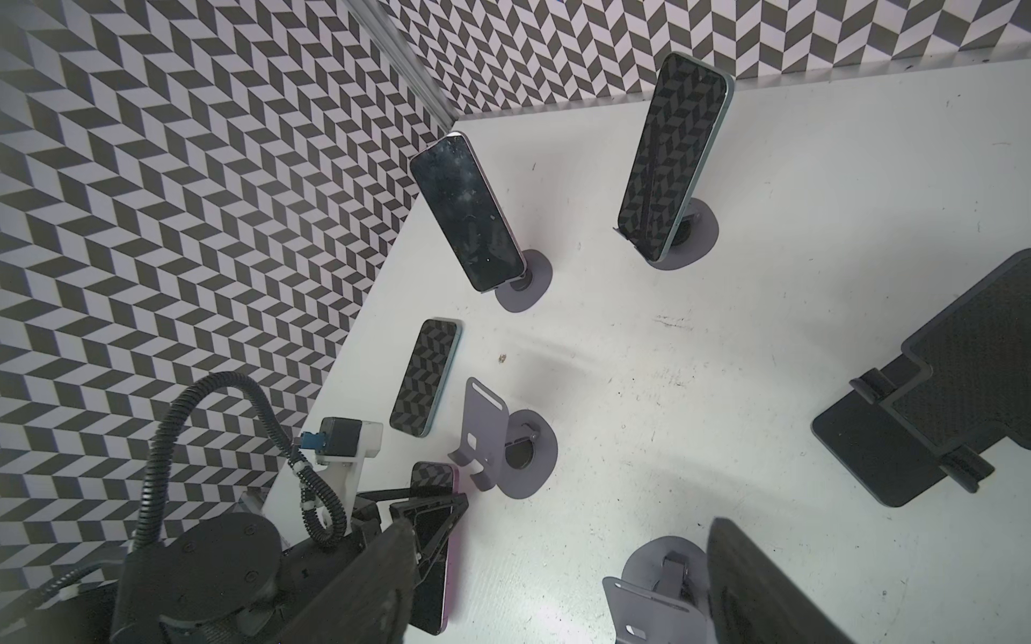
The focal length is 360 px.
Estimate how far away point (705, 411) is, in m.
0.322
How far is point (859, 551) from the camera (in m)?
0.250
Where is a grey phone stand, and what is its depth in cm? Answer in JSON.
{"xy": [495, 448], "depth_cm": 31.5}
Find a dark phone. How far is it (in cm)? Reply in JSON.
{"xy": [413, 412], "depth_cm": 46.8}
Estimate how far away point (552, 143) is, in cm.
54.0
